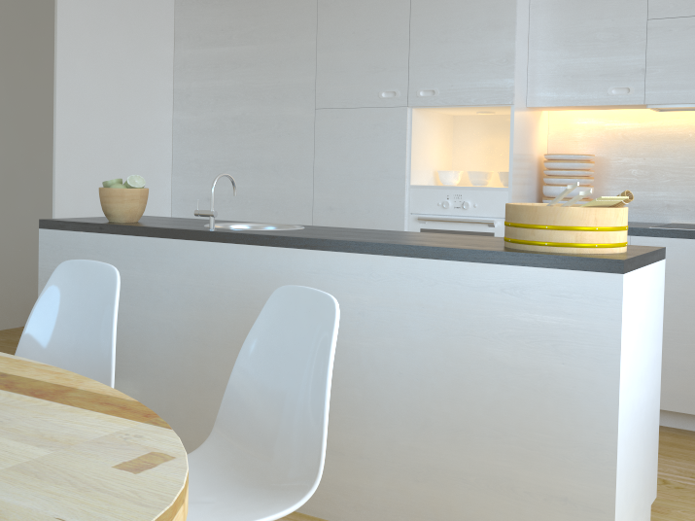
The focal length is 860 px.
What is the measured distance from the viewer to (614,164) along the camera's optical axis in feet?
15.5

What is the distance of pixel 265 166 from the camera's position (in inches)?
204

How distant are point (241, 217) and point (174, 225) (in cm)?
193

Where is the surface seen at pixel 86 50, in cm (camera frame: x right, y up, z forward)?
(-151, 121, 486)

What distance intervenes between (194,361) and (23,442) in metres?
1.84

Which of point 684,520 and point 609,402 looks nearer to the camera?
point 609,402

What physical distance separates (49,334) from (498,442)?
137 centimetres

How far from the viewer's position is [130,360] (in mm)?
3387

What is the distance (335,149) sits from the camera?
4931 mm

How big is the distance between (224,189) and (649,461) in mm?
3240

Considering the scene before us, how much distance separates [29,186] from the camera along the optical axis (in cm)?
624

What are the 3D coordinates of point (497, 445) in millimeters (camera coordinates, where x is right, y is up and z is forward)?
(448, -553, 2636)

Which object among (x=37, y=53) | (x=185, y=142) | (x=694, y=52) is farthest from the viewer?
(x=37, y=53)

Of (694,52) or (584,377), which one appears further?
(694,52)

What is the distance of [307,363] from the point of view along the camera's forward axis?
6.49 ft

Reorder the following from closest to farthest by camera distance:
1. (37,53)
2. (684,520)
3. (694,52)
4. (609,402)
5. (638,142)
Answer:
(609,402) < (684,520) < (694,52) < (638,142) < (37,53)

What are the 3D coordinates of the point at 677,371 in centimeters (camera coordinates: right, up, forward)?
(154, -51, 409)

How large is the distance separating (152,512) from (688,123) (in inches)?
161

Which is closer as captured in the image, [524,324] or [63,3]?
[524,324]

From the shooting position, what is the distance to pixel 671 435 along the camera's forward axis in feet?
13.3

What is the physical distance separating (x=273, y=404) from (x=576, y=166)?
3.01 m

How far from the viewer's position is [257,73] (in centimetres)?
517

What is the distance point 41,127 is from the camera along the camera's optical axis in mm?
6282
